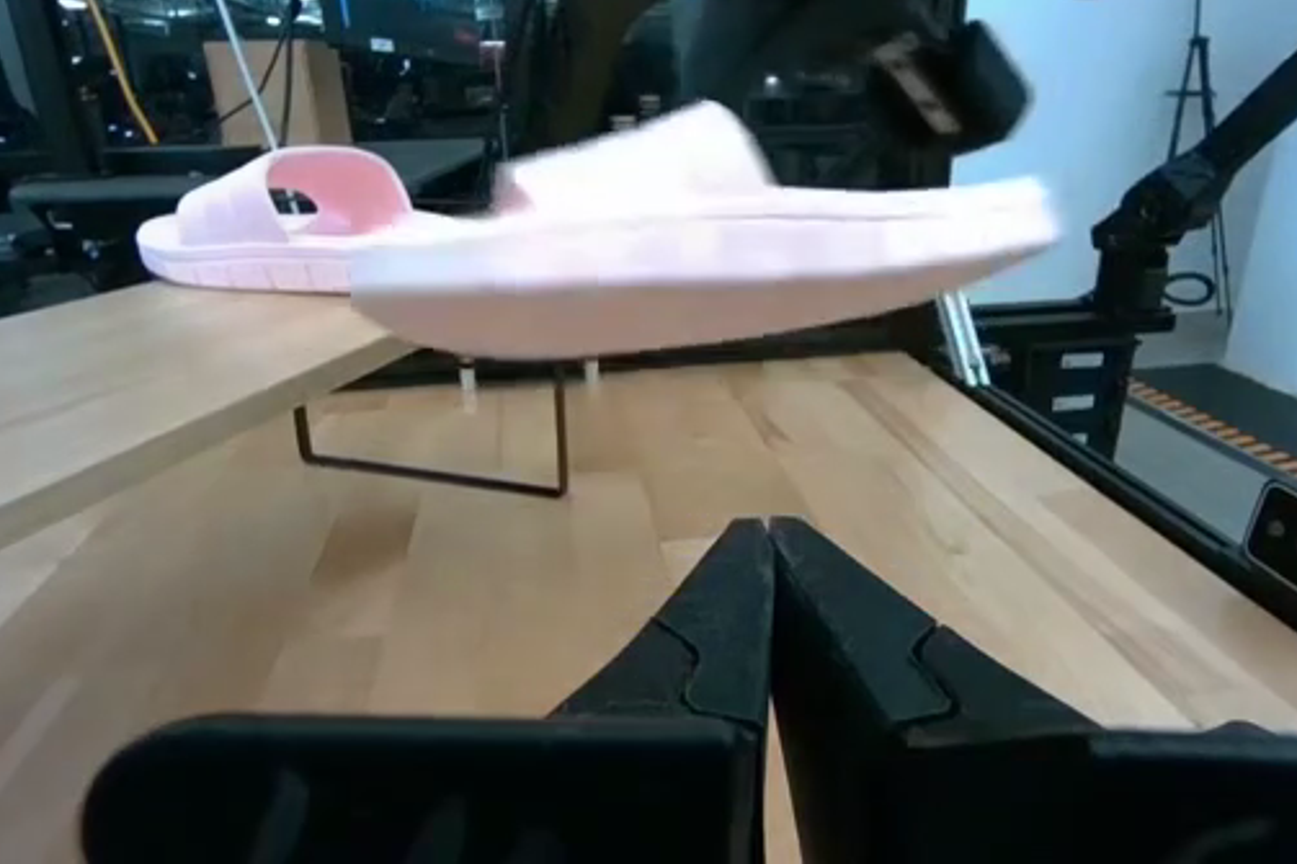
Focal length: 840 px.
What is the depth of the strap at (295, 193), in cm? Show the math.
Actual size ≈ 11.1 cm
Edges: (180, 206), (398, 182)
Size in the image = sqrt((398 - 180)^2 + (206 - 182)^2) = 219 px
Distance from the camera = focal length * actual size / size in the image = 840 * 11.1 / 219 = 42.6 cm
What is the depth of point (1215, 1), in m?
3.132
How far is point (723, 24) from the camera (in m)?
0.271
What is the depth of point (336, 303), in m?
0.399
